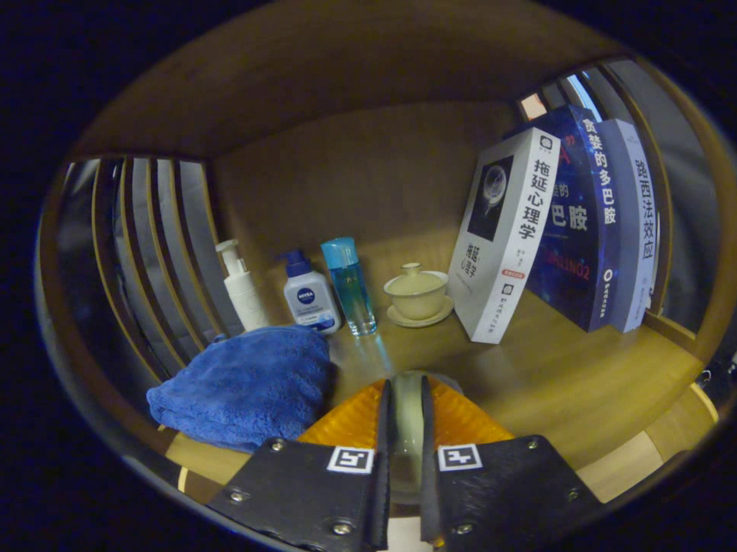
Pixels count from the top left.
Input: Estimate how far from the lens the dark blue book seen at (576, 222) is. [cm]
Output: 17.6 cm
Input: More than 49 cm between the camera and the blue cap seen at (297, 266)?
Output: nope
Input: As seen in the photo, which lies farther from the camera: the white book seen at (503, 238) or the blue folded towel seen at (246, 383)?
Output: the white book
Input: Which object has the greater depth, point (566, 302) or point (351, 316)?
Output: point (351, 316)
